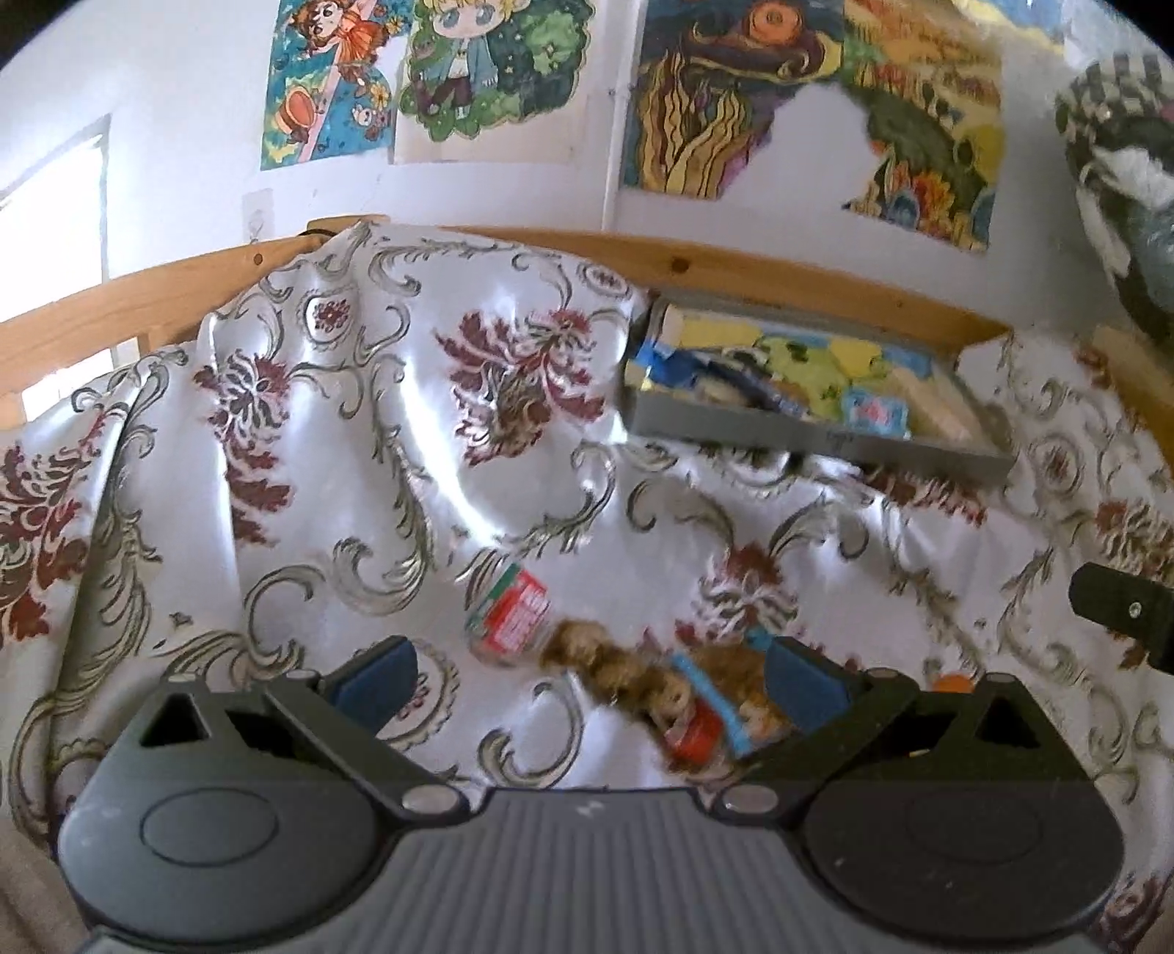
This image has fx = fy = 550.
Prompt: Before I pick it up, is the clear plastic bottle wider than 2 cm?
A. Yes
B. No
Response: A

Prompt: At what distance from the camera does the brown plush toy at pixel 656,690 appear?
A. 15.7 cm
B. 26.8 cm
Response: B

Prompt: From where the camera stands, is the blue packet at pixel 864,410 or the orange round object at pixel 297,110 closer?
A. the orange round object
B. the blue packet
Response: B

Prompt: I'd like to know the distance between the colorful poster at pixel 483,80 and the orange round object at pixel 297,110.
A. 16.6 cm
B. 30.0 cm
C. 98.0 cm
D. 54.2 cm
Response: B

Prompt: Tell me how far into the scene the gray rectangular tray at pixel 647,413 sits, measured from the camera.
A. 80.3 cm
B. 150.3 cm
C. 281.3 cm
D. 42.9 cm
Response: D

